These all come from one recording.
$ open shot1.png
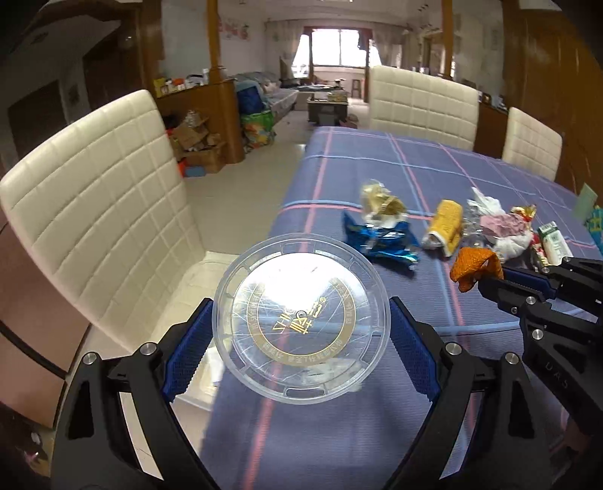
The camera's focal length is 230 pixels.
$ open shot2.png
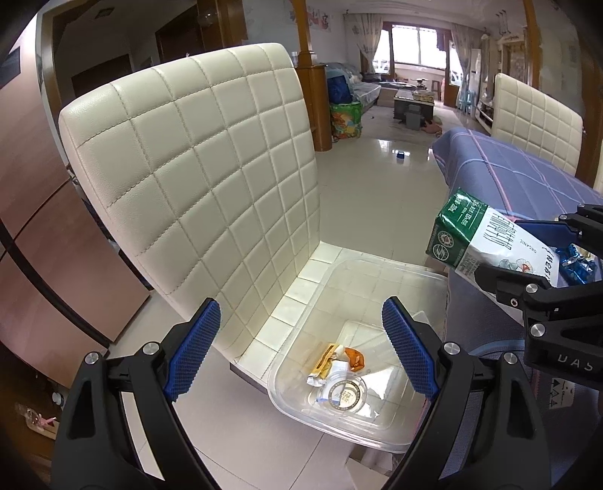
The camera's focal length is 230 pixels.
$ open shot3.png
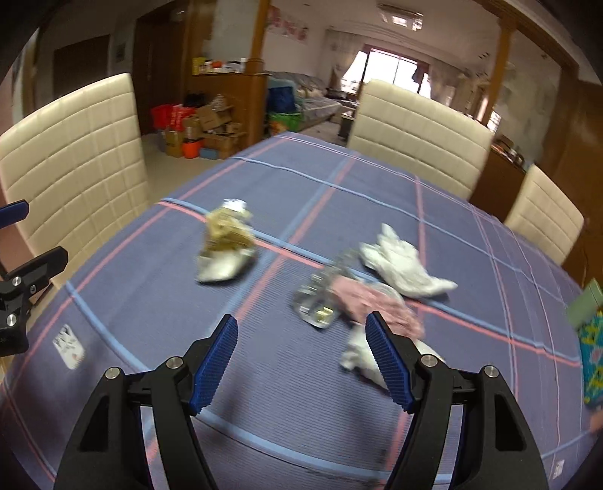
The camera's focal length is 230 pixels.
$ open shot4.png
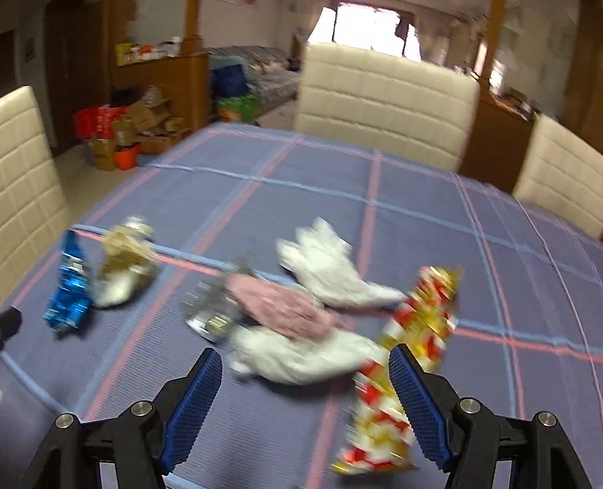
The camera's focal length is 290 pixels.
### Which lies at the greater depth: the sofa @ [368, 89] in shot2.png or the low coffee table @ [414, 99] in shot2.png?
sofa

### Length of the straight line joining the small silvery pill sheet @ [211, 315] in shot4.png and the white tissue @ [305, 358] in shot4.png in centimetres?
8.1

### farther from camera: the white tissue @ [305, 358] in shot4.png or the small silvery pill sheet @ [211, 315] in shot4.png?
small silvery pill sheet

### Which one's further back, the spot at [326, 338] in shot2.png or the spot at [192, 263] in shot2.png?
spot at [326, 338] in shot2.png

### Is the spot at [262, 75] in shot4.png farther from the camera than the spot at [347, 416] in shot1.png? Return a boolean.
true

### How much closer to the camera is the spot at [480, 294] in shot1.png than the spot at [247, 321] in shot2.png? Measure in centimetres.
22.8

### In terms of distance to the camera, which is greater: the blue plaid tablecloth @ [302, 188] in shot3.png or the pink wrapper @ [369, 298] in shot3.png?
blue plaid tablecloth

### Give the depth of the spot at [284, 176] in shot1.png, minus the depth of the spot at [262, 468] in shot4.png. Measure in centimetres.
185.5

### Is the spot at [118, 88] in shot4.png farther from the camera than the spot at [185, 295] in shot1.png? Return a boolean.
true

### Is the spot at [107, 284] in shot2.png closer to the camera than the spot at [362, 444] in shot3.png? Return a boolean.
false

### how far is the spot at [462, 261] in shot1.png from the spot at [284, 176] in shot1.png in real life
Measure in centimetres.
197.0

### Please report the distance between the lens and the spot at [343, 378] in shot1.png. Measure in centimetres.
9.8

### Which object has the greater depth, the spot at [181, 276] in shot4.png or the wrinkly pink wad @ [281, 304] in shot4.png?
spot at [181, 276] in shot4.png

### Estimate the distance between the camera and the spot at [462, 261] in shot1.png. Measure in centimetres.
11.9

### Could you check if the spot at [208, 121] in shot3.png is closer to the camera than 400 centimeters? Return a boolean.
true

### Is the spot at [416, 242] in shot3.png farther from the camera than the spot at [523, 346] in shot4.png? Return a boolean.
true

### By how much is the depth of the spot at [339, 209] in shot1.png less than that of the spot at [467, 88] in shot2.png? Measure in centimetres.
299.9

